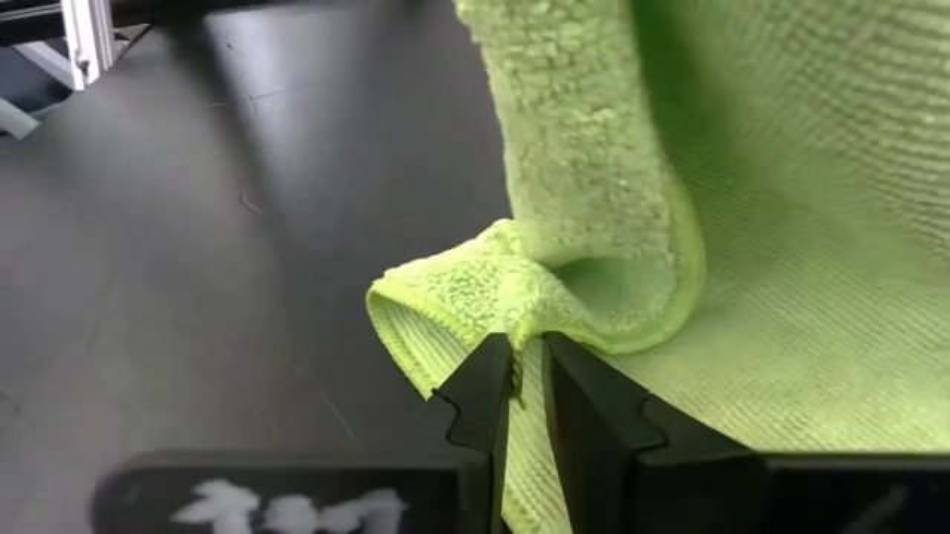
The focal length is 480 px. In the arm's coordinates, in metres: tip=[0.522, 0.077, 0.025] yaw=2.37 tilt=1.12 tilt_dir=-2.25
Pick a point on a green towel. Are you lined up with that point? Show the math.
Green towel: pixel (490, 297)
Going straight down, the gripper lands at: (523, 351)
Offset right in the picture ~ -0.007 m
Offset up in the picture ~ 0.011 m
Picture right, in the arm's axes = (cos(yaw), sin(yaw)) = (cos(2.37), sin(2.37)) = (-0.717, 0.697)
Picture up, in the arm's axes = (-sin(yaw), cos(yaw)) = (-0.697, -0.717)
Move = offset right * picture right + offset up * picture up = -0.007 * (-0.717, 0.697) + 0.011 * (-0.697, -0.717) = (-0.003, -0.013) m
Target = tip + move = (0.522, 0.077) + (-0.003, -0.013) = (0.519, 0.064) m
Distance to move = sqrt((-0.003)**2 + (-0.013)**2) = 0.013 m
Lined up (within 0.02 m)? 0.013 < 0.02, so yes
